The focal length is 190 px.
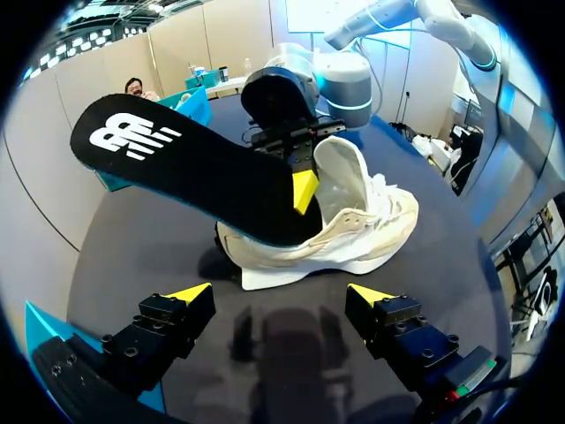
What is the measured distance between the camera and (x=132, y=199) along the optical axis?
35.6 centimetres

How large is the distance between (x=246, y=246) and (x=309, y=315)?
116mm

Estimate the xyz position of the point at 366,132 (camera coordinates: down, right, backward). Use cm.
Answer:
(-25.1, 25.9, -47.9)

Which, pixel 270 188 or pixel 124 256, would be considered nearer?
pixel 270 188

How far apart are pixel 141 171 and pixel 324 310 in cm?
22.7

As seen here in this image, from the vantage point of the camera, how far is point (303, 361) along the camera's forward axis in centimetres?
16.5

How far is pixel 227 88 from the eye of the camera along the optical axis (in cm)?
138.2

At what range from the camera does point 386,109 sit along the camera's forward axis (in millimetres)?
1811

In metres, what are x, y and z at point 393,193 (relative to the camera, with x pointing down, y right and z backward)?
(-0.031, 0.150, -0.216)

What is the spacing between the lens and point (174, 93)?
1900 mm

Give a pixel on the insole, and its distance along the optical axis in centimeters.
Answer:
(177, 168), 9.5 centimeters

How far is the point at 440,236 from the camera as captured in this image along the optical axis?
24.9 centimetres

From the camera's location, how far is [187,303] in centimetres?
7.4

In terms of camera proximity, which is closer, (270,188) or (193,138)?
(193,138)

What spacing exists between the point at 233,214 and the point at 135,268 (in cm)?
26.9

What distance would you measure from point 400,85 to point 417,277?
2465mm

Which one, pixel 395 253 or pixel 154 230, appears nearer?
pixel 395 253

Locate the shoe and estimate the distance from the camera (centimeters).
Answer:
(353,230), 16.7 centimeters

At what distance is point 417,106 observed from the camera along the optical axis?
1.636 meters
